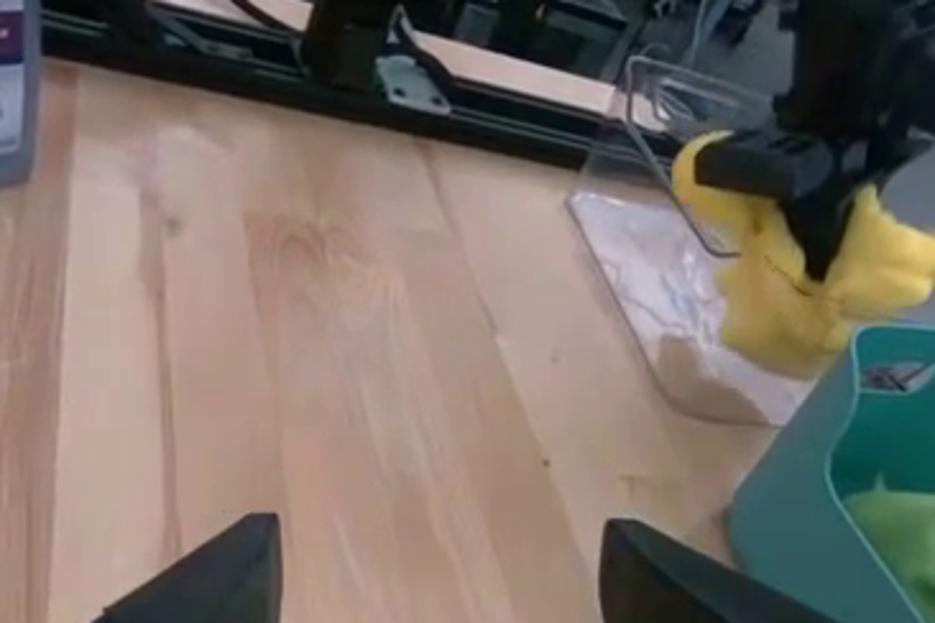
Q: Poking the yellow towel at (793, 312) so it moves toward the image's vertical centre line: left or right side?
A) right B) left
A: A
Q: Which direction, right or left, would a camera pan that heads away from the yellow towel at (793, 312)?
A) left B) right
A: A
